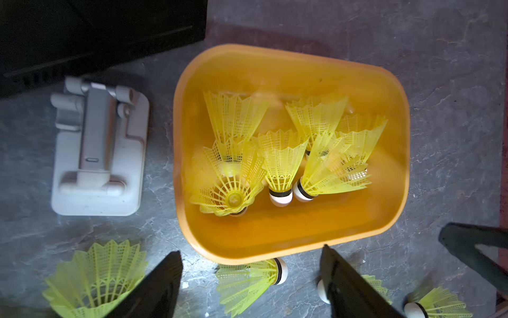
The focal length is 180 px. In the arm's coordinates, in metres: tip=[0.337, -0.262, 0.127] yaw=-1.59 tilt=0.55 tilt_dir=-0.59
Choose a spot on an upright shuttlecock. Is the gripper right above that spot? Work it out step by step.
Upright shuttlecock: pixel (232, 197)
Spot straight below the gripper: (227, 215)
Error right in the picture ≈ 0.006 m
Error up in the picture ≈ 0.014 m
Picture right, in the arm's axes = (cos(yaw), sin(yaw)) = (cos(-1.59), sin(-1.59)) = (-0.019, -1.000)
Picture up, in the arm's axes = (-sin(yaw), cos(yaw)) = (1.000, -0.019)
Move = error right · picture right + error up · picture up = 0.006 · (-0.019, -1.000) + 0.014 · (1.000, -0.019) = (0.014, -0.006) m
Goal = tip + move = (0.337, -0.262) + (0.014, -0.006) = (0.351, -0.268) m
Length of the move = √(0.014² + (-0.006)²) = 0.015 m
Lined up (within 0.02 m)? 0.015 < 0.02, so yes
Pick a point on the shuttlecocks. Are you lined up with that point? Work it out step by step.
Shuttlecocks: pixel (280, 163)
Spot straight below the gripper: (227, 215)
Error right in the picture ≈ 0.049 m
Error up in the picture ≈ 0.045 m
Picture right, in the arm's axes = (cos(yaw), sin(yaw)) = (cos(-1.59), sin(-1.59)) = (-0.019, -1.000)
Picture up, in the arm's axes = (-sin(yaw), cos(yaw)) = (1.000, -0.019)
Move = error right · picture right + error up · picture up = 0.049 · (-0.019, -1.000) + 0.045 · (1.000, -0.019) = (0.044, -0.050) m
Goal = tip + move = (0.337, -0.262) + (0.044, -0.050) = (0.381, -0.312) m
Length of the move = √(0.044² + (-0.050)²) = 0.067 m
Lined up (within 0.02 m)? 0.067 ≥ 0.02, so no
